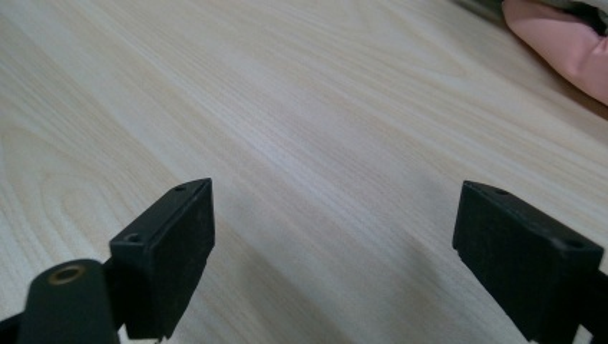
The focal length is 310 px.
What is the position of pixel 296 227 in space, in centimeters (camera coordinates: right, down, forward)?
(-0.3, 2.1, 12.1)

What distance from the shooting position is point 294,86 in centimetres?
15.4

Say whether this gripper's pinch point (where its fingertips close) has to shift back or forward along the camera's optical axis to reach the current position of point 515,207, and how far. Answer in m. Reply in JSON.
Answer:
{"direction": "back", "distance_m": 0.040}

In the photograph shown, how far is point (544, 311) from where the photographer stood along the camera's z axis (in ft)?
0.202

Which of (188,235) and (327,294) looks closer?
(188,235)

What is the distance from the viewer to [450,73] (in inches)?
6.19

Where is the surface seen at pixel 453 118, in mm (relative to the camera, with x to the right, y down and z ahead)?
(70, -25, 144)

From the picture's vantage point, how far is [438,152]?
135 millimetres

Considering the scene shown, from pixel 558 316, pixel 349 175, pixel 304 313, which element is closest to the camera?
pixel 558 316

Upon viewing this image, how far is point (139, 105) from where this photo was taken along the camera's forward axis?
150mm

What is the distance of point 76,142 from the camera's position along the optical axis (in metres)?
0.140

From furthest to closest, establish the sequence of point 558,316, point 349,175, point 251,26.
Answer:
1. point 251,26
2. point 349,175
3. point 558,316

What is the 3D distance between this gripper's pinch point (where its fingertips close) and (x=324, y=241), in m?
0.021

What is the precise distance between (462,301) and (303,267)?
56 mm

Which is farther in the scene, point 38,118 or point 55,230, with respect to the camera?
point 38,118

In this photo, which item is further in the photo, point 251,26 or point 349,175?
point 251,26

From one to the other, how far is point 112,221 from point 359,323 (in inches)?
3.97

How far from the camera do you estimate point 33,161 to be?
0.136 metres

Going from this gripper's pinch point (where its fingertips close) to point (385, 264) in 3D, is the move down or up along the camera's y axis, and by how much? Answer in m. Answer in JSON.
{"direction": "down", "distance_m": 0.027}

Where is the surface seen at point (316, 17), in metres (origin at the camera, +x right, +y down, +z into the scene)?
(0.007, -0.089, 0.179)

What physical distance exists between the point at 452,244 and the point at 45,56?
0.221 m

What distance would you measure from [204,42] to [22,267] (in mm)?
130

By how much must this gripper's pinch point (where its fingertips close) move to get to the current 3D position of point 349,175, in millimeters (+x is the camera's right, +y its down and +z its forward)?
(10, -5, 18)

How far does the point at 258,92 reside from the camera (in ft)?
0.501

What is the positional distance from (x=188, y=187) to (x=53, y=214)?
0.268 ft

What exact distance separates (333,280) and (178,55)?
139 millimetres

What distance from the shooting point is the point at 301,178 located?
0.130 m
